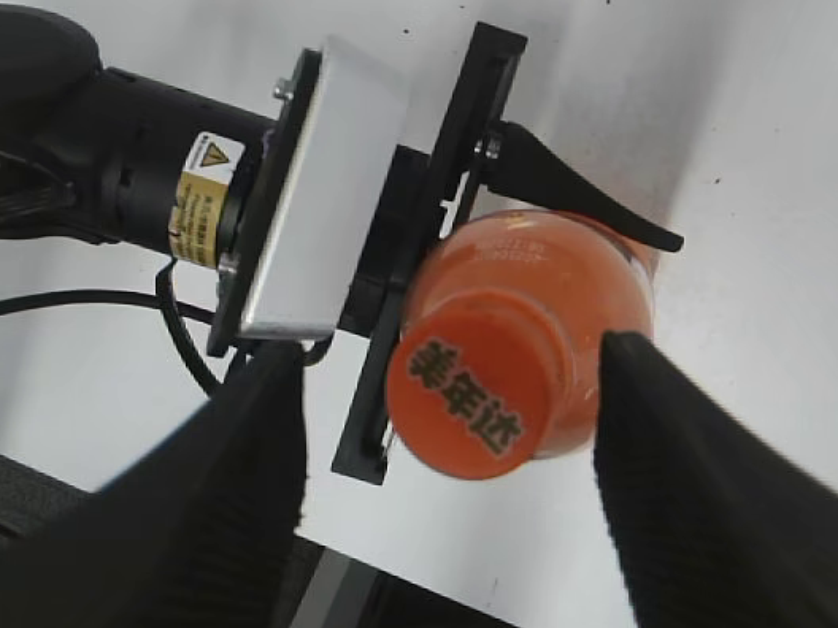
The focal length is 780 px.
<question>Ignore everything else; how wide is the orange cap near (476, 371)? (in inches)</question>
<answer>Around 1.1 inches.</answer>
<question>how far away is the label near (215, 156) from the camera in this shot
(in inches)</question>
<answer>Around 9.6 inches.</answer>
